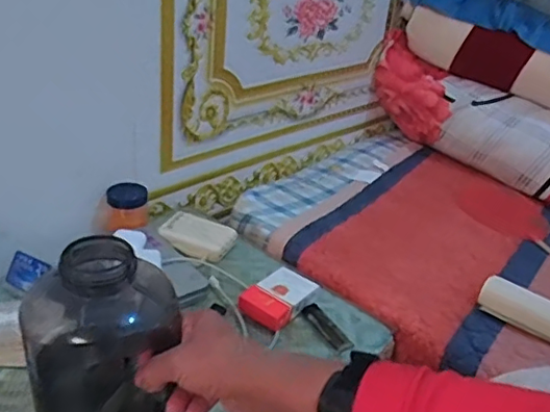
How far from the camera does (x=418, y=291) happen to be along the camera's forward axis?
805 millimetres

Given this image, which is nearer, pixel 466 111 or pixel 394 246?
pixel 394 246

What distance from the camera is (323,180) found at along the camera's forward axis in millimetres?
1101

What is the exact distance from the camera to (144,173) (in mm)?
885

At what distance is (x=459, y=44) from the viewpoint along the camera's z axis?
113.9cm

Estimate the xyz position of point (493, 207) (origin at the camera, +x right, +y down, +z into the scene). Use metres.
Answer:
(0.379, 0.002, 1.050)

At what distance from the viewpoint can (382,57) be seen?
125.1cm

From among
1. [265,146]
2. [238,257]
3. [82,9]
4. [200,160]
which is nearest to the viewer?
[82,9]

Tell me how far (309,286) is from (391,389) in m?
0.390

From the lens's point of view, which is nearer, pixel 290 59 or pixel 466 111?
pixel 290 59

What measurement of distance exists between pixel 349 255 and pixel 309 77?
0.394 m

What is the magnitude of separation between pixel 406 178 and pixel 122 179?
52.6 cm

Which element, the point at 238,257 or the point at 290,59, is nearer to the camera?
the point at 238,257

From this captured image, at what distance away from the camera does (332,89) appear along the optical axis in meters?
1.163

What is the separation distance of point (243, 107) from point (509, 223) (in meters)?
0.487

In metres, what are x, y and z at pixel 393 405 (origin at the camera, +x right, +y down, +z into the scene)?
(0.073, 0.123, 0.379)

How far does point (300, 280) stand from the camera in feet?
2.554

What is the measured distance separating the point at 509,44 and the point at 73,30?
0.746 meters

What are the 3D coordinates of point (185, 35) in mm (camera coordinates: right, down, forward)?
(-126, -242, 857)

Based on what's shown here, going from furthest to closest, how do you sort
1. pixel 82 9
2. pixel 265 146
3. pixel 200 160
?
pixel 265 146, pixel 200 160, pixel 82 9

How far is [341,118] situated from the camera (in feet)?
3.997

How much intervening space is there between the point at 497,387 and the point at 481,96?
0.873 metres

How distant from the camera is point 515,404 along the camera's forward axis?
1.164ft
